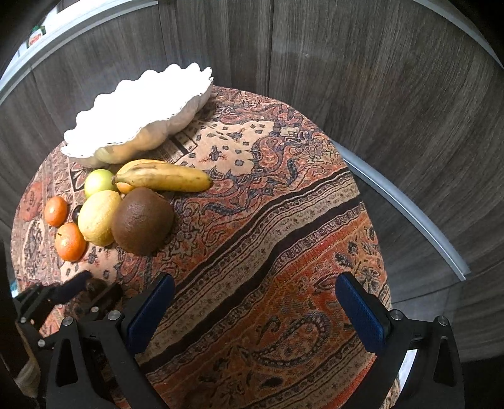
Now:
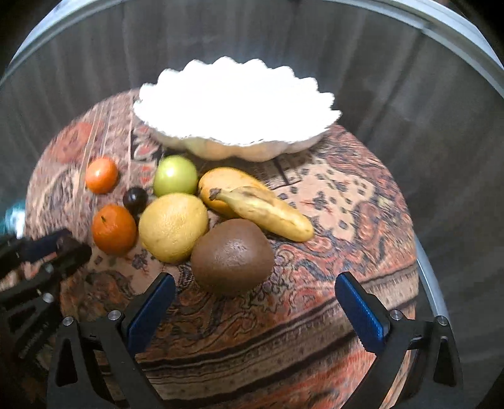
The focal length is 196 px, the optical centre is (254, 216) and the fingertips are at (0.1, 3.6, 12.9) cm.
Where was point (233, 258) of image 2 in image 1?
[129, 215]
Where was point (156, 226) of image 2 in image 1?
[84, 218]
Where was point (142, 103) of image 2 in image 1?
[67, 145]
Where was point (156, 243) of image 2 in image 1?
[87, 230]
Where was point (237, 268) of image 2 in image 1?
[134, 221]
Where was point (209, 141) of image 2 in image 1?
[108, 147]
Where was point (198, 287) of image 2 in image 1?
[131, 257]
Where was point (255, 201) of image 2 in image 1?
[140, 171]
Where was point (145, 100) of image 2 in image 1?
[69, 142]
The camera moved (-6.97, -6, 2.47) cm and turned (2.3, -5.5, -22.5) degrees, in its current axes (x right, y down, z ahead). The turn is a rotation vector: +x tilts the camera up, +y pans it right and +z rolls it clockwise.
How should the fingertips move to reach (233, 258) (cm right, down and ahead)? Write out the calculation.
Match in image 1: (129, 215)
Lens distortion: too large to triangulate
Depth by eye ≈ 12.7 cm
Right of the camera = (x - centre x) * depth / focal length = (233 - 254) * 12.7 / 196 = -1.4 cm
Down from the camera = (y - centre y) * depth / focal length = (258 - 216) * 12.7 / 196 = 2.7 cm
From the fingertips = (right, down, depth) - fingertips = (-1.4, 2.7, 12.7) - (0.1, 3.6, 12.9) = (-1.5, -0.9, -0.2) cm
Between the fingers? yes
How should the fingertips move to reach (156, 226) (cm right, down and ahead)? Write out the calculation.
Match in image 1: (84, 218)
Lens distortion: too large to triangulate
Depth by eye ≈ 12.6 cm
Right of the camera ≈ -6.9 cm
Down from the camera ≈ 0.7 cm
From the fingertips = (right, down, depth) - fingertips = (-6.9, 0.7, 12.6) - (0.1, 3.6, 12.9) = (-7.0, -2.9, -0.3) cm
Between the fingers? no
